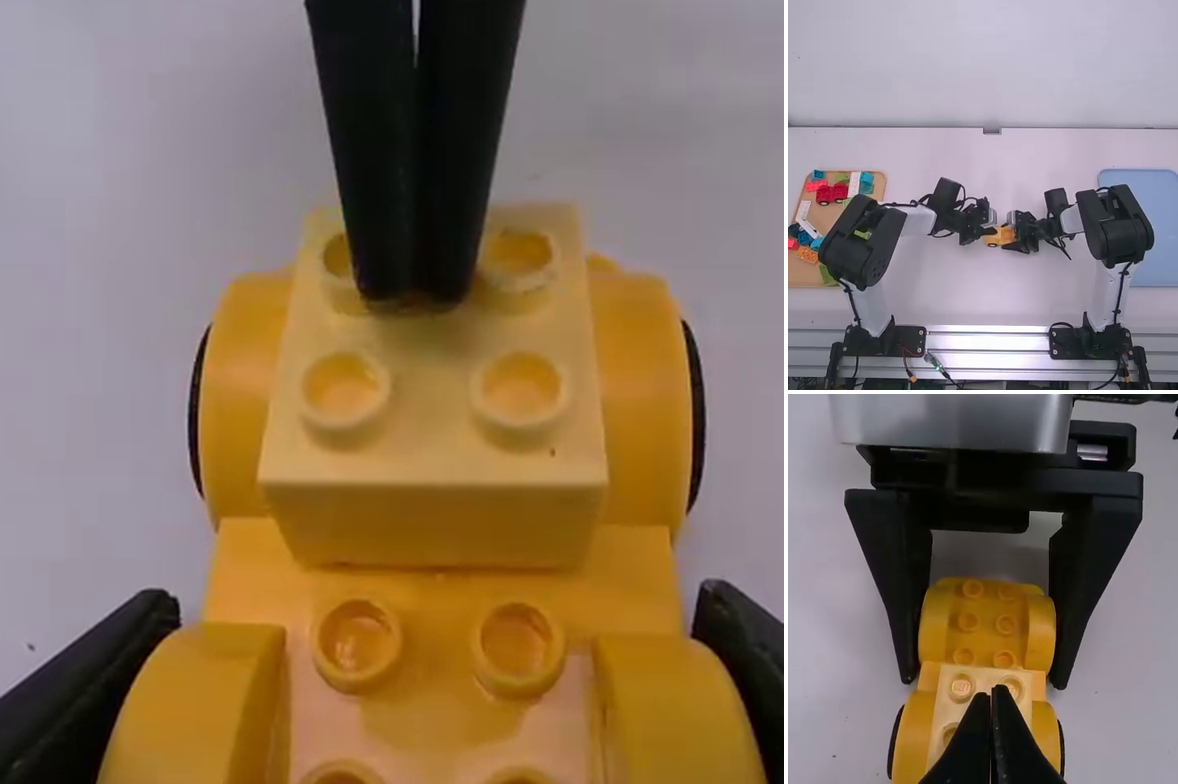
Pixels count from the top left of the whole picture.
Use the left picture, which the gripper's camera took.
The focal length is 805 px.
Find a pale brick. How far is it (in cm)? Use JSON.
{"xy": [435, 489], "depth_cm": 7.1}
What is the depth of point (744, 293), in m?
0.135
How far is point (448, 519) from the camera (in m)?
0.075
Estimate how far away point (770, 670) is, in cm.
7.2
